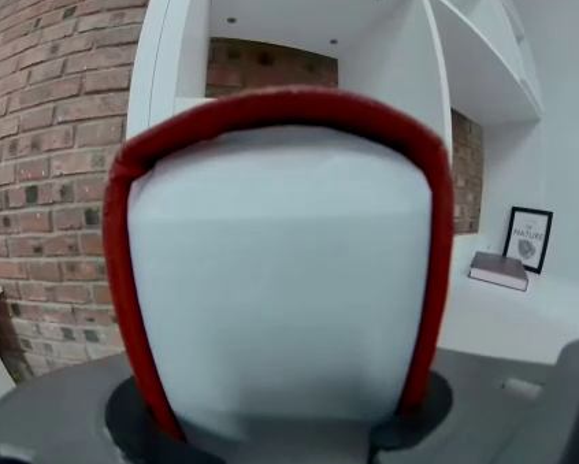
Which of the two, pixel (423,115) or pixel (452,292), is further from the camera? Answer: pixel (452,292)
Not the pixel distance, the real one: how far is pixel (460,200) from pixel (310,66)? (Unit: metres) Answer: 0.737 m
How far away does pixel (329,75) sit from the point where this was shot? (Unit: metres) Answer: 0.434 m
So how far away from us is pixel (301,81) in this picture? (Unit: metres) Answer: 0.417 m
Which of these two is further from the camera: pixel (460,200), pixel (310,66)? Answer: pixel (460,200)
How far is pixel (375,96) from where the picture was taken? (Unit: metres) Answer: 0.274 m
